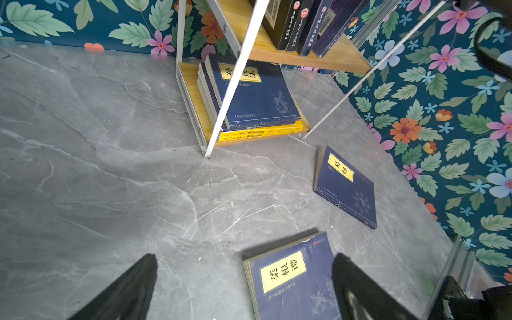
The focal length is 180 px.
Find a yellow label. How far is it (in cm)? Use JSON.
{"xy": [285, 269], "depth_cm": 29.5}
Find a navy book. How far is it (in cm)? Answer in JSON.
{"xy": [342, 184], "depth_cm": 45.7}
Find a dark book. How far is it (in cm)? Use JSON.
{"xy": [262, 102], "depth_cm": 34.9}
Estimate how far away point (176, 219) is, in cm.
27.8
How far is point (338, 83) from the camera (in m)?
0.831
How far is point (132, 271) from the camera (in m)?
0.078
